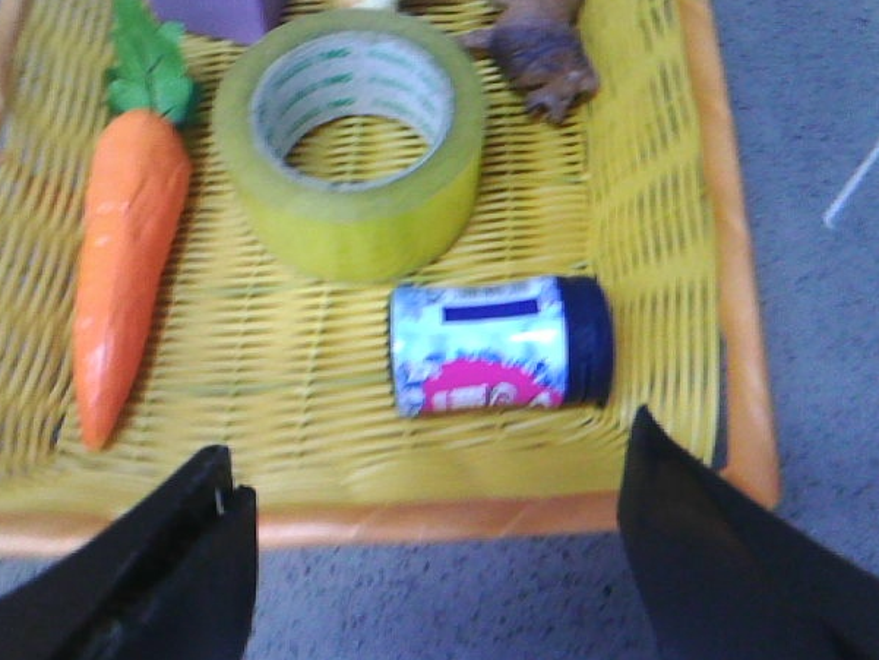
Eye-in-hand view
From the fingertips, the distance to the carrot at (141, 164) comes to 9.4 inches.
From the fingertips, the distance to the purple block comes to 11.6 inches.
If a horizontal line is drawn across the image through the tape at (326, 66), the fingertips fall below it.
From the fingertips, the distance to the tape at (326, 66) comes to 9.8 inches.
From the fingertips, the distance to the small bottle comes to 5.4 inches.
